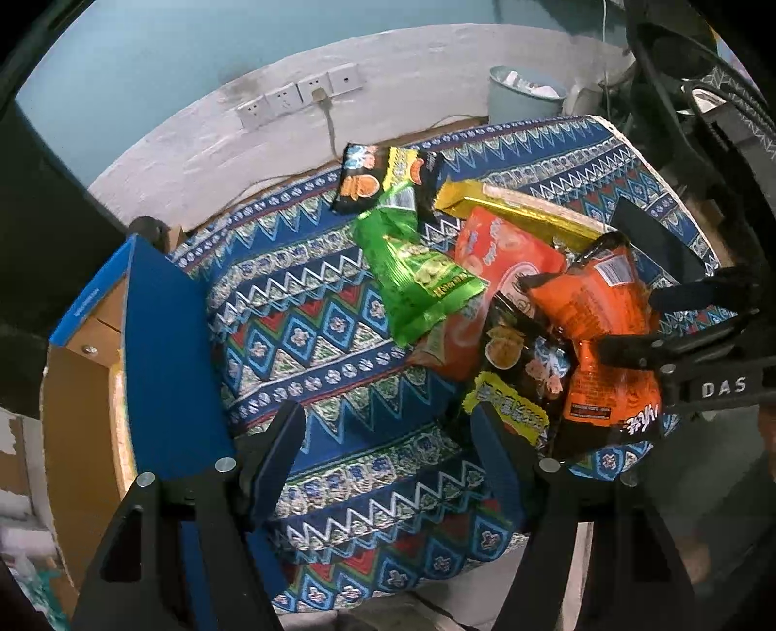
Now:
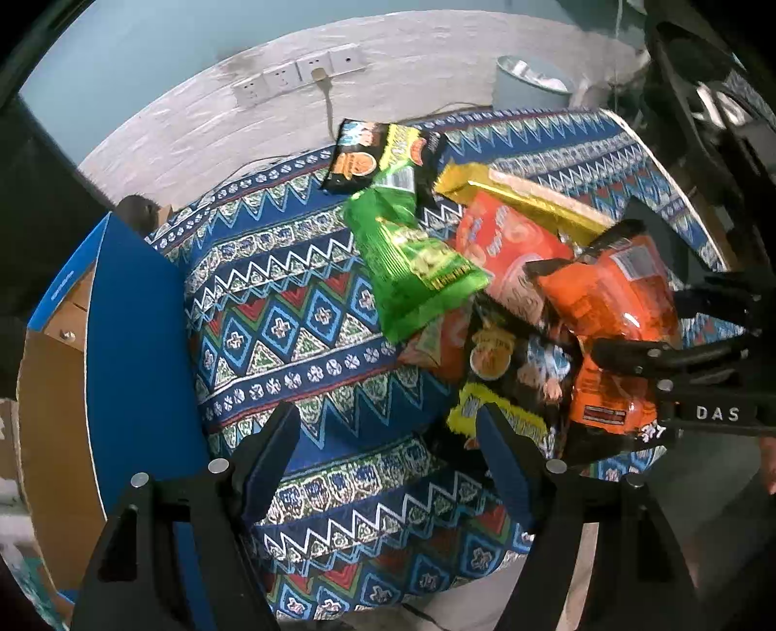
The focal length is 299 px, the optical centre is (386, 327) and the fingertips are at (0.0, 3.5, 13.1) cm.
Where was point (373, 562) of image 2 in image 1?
[390, 547]
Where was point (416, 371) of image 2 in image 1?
[424, 371]
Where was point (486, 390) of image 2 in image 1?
[498, 379]
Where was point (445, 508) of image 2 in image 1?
[455, 494]
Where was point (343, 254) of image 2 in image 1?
[354, 268]
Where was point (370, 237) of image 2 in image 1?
[378, 253]
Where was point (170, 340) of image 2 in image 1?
[195, 352]
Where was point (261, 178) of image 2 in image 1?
[273, 201]
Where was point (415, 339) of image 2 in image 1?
[422, 342]
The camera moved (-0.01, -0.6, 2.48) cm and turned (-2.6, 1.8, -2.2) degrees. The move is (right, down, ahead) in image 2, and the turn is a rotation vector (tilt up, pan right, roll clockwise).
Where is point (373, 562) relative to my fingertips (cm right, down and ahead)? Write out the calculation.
In image 1: (390, 547)
Lens distortion: too large to triangulate
Depth by eye ≈ 15.0 cm
Right of the camera ≈ -0.8 cm
Down from the camera ≈ 15.3 cm
Offset = (right, down, depth) - fingertips = (-0.8, 15.3, 15.0) - (0.0, 3.5, 13.1) = (-0.8, 11.8, 1.9) cm
Is that point where the fingertips would close? no
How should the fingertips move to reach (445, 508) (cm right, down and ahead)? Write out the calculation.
In image 1: (455, 494)
Lens distortion: too large to triangulate
Depth by eye ≈ 16.6 cm
Right of the camera ≈ 3.9 cm
Down from the camera ≈ 11.8 cm
Offset = (right, down, depth) - fingertips = (3.9, 11.8, 16.6) - (0.0, 3.5, 13.1) = (3.9, 8.3, 3.5) cm
Is that point where the fingertips would close? no
